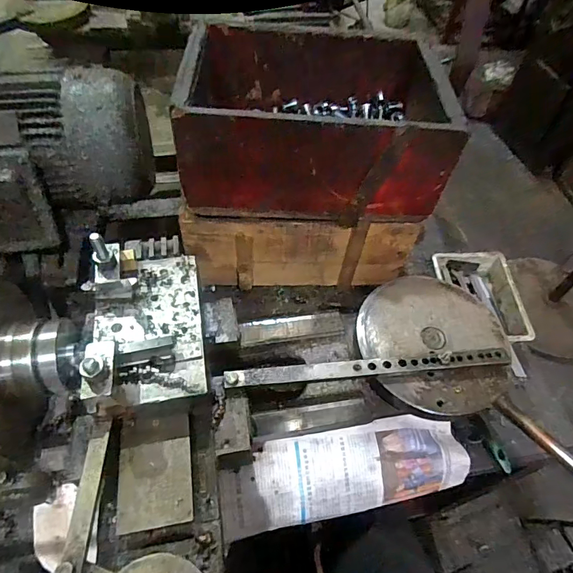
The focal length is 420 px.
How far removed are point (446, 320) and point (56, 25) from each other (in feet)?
3.704

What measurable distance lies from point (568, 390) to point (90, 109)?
164.0cm

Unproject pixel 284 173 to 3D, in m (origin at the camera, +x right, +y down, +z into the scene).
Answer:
(-0.003, -0.147, 0.549)

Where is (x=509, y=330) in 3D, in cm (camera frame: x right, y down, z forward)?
(36.6, 7.2, 69.7)

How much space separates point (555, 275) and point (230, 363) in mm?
1615

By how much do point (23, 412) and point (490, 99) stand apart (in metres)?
2.694

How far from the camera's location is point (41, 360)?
0.377 m

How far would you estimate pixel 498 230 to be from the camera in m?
2.056

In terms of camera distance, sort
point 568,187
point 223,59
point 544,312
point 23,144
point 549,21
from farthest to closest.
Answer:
point 568,187 > point 549,21 > point 544,312 > point 223,59 > point 23,144

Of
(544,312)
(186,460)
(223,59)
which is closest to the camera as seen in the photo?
(186,460)

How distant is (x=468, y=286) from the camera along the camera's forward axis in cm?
72.6

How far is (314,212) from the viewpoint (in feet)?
1.975

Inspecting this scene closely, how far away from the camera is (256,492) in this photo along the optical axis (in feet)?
1.727

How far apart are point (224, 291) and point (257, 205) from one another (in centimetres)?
20.6

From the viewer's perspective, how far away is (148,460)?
1.359ft

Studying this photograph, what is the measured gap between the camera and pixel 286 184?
1.850ft

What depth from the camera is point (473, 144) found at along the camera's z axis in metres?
2.086

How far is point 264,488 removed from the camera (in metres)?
0.529

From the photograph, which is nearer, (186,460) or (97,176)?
(186,460)

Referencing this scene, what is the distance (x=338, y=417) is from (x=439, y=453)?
16.7 centimetres

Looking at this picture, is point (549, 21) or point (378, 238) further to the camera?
point (549, 21)

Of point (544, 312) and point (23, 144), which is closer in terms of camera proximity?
point (23, 144)

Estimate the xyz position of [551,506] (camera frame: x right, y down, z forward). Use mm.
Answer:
(655, 543, 1047)
